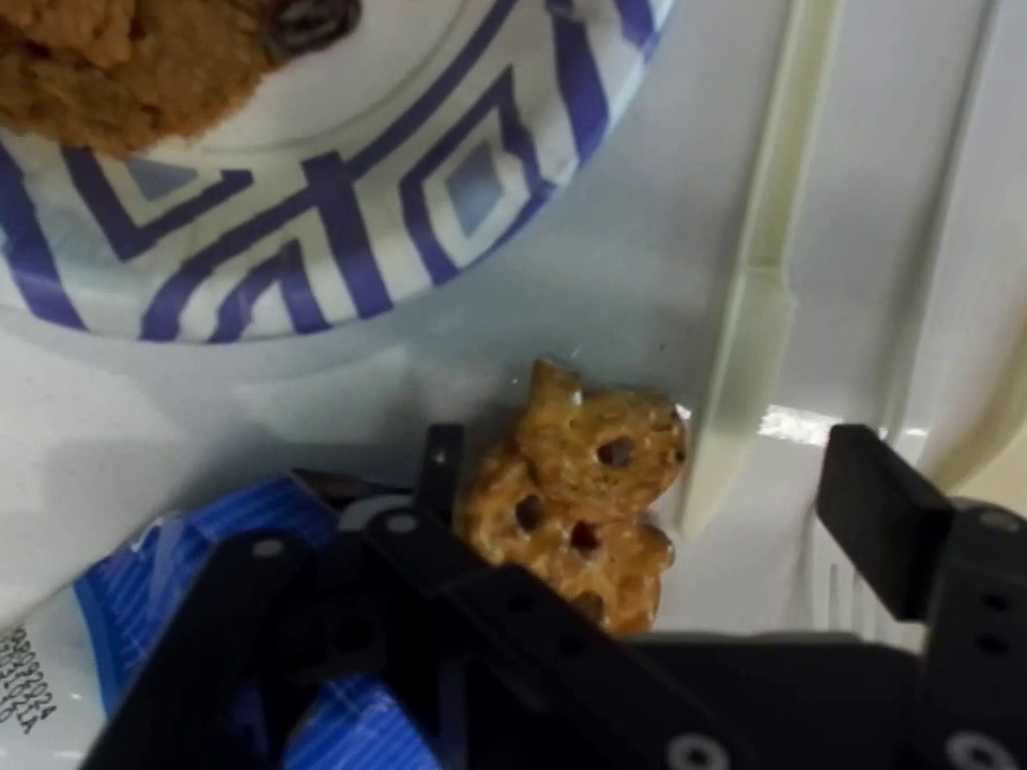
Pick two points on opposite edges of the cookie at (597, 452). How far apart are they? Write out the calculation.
Actual size: about 2.5 cm
Endpoints: (582, 507), (615, 391)
Apparent size = sqrt((615 - 582)^2 + (507 - 391)^2) = 121 px
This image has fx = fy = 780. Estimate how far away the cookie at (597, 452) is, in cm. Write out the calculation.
Distance = focal length * actual size / apparent size = 780 * 2.5 / 121 = 16.1 cm
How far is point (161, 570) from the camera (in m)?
0.15
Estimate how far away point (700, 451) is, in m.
0.18
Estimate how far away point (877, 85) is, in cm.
16.3
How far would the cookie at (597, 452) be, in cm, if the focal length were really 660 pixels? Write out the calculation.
Distance = focal length * actual size / apparent size = 660 * 2.5 / 121 = 13.6 cm
